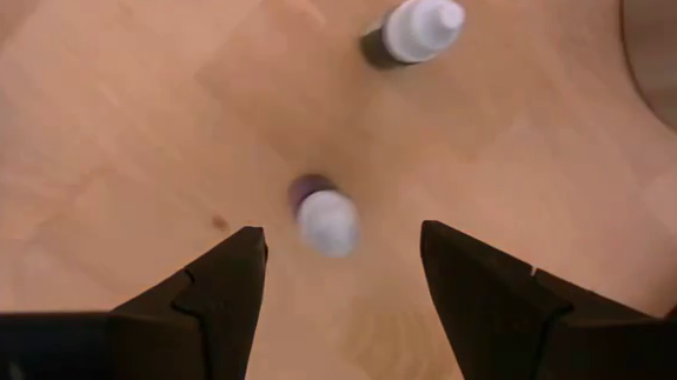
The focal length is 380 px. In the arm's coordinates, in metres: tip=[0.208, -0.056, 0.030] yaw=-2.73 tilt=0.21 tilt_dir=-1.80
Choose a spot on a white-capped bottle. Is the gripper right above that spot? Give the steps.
White-capped bottle: pixel (417, 32)
Going straight down, the gripper lands at: (344, 234)
Offset right in the picture ≈ 0.018 m
Offset up in the picture ≈ 0.056 m
Picture right, in the arm's axes = (cos(yaw), sin(yaw)) = (cos(-2.73), sin(-2.73)) = (-0.916, -0.400)
Picture up, in the arm's axes = (-sin(yaw), cos(yaw)) = (0.400, -0.916)
Move = offset right * picture right + offset up * picture up = 0.018 * (-0.916, -0.400) + 0.056 * (0.400, -0.916) = (0.006, -0.058) m
New position = tip + move = (0.208, -0.056) + (0.006, -0.058) = (0.214, -0.114) m
Length of the move = sqrt(0.006^2 + (-0.058)^2) = 0.058 m
Lined up (within 0.02 m)? 0.058 >= 0.02, so no
